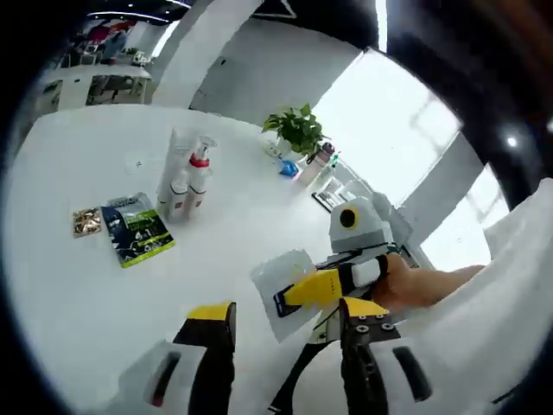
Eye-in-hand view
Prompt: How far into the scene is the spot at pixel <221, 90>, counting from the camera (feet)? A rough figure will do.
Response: ~8 feet

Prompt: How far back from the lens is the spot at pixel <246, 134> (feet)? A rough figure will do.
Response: ~3 feet

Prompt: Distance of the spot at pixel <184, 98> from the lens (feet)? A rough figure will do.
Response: ~6 feet

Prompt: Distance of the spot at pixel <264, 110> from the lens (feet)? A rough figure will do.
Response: ~8 feet

